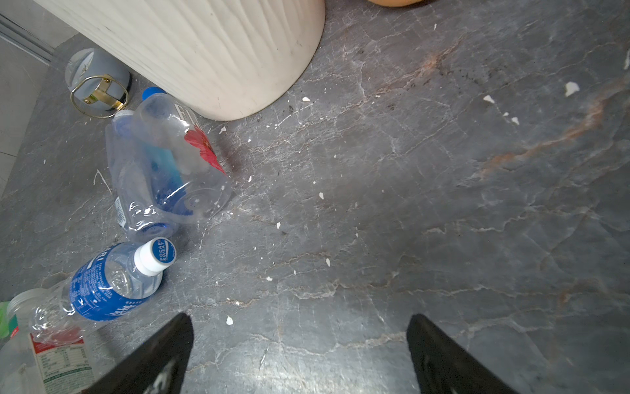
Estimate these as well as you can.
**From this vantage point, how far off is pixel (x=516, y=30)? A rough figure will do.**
0.18 m

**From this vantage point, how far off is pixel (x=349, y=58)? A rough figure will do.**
0.23 m

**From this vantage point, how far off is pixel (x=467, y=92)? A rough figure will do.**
0.18 m

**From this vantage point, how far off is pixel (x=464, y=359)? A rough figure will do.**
0.07 m

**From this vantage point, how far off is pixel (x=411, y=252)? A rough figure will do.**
0.17 m

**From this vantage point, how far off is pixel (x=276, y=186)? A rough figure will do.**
0.23 m

